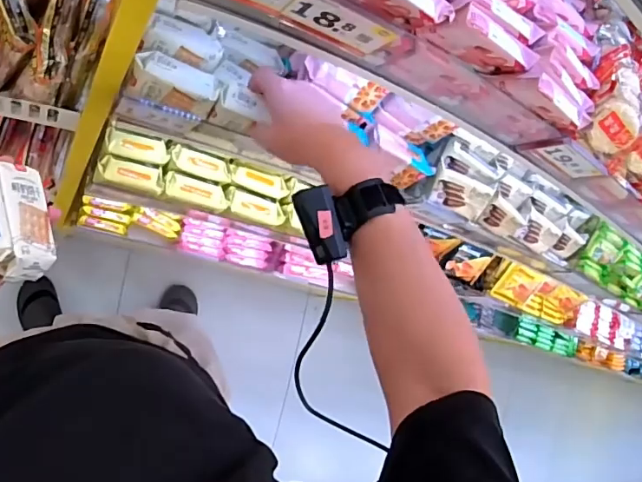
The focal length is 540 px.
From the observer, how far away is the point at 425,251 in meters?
0.48

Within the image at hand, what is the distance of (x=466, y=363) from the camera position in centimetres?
43.3

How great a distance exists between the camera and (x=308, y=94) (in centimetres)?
55.5

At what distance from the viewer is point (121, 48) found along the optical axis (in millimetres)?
474

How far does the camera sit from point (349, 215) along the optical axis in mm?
497

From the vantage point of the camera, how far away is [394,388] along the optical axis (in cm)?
44.9

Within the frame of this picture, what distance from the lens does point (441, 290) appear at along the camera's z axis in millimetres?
461

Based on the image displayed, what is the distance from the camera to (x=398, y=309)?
44.9cm

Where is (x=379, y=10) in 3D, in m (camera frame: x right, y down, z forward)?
(0.060, -0.186, 0.410)

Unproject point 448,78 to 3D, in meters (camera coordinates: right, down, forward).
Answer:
(0.133, -0.157, 0.500)

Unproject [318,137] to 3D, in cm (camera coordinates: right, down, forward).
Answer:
(0.1, -10.2, 52.6)

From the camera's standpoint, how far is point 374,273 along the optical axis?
0.48 meters
